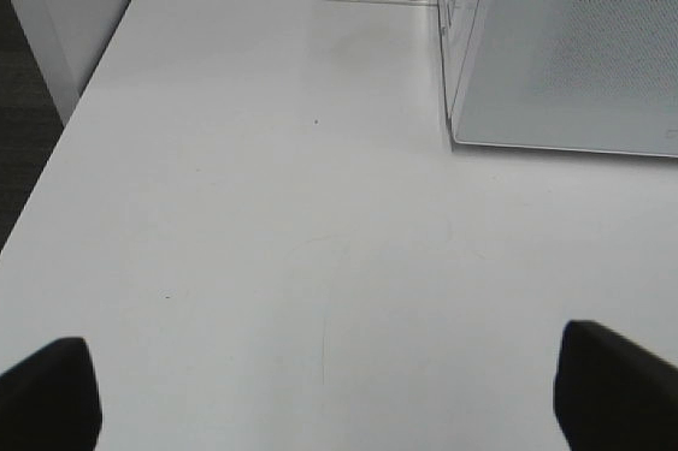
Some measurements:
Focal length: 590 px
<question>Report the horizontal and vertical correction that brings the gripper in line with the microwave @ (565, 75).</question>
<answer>Right by 186 mm and up by 44 mm.</answer>
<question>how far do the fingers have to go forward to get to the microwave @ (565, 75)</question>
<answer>374 mm.</answer>
